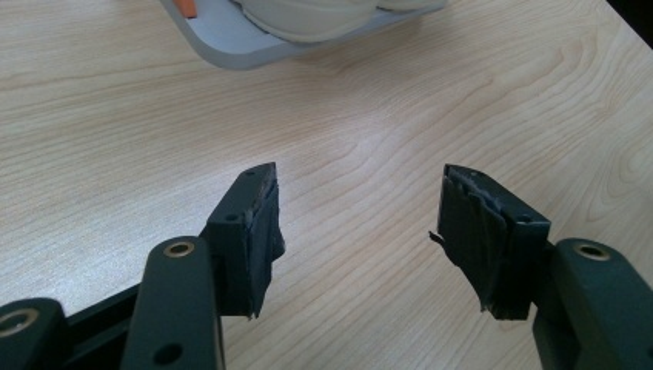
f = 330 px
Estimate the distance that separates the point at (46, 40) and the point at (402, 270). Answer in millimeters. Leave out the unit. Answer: 207
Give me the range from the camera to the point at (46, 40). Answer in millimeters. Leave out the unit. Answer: 158
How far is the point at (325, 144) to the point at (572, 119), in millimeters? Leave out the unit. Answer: 247
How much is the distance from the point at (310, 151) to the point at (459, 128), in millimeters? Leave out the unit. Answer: 118
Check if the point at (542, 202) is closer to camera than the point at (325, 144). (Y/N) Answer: N.
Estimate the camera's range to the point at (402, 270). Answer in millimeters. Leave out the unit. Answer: 172
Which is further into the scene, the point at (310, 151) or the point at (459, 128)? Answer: point at (459, 128)
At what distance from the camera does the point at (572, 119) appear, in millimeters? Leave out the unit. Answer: 295
